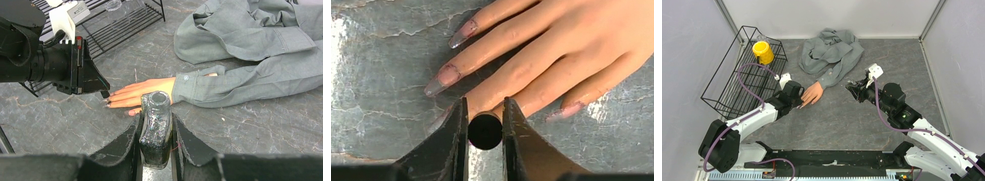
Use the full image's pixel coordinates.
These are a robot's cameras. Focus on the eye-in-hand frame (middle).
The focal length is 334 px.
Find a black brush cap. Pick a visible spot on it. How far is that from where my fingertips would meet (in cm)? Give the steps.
Where the fingertips would meet: pixel (488, 107), depth ~ 14.9 cm
Black brush cap: pixel (485, 131), depth ~ 14.9 cm
Forward = object depth - fingertip depth = 14.9 - 14.9 = 0.0 cm
Right of the fingertips ~ -0.1 cm
Down from the fingertips ~ 1.1 cm
Straight-line distance = sqrt(forward**2 + right**2 + down**2) = sqrt(0.0**2 + (-0.1)**2 + 1.1**2) = 1.1 cm
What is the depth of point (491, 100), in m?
0.18
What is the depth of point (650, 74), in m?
0.24
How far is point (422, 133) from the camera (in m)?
0.20
